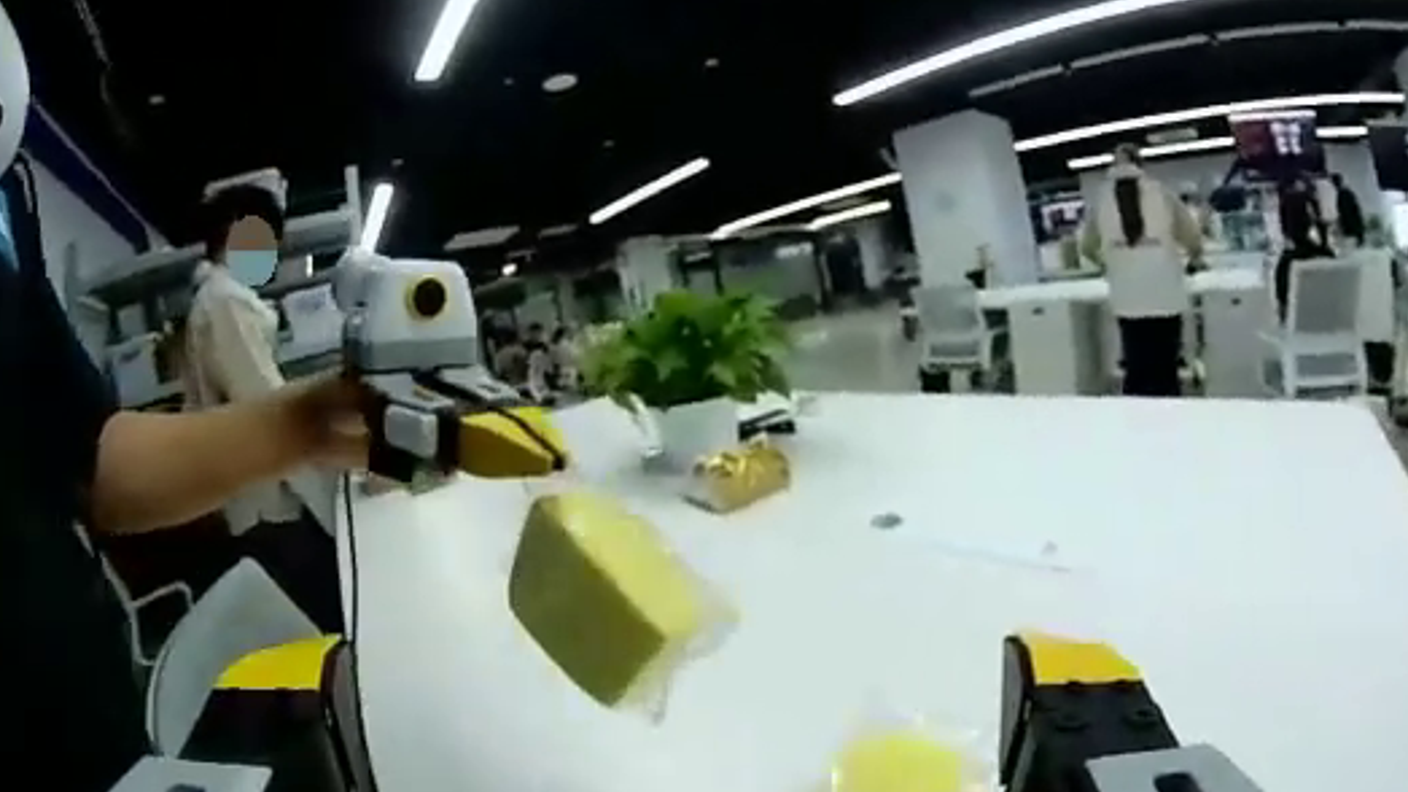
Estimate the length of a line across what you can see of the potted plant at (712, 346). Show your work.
True size ≈ 27.6 cm
Endpoints: (649, 410), (761, 298)
Size in pixels = sqrt((761 - 649)^2 + (410 - 298)^2) = 158 px
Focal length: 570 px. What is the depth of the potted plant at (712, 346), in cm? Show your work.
Depth = focal length * true size / size in pixels = 570 * 27.6 / 158 = 99.6 cm
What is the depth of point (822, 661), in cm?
41.8
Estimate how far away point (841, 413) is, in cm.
120.9
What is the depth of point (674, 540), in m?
0.741
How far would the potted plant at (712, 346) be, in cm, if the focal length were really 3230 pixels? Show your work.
Depth = focal length * true size / size in pixels = 3230 * 27.6 / 158 = 564.2 cm
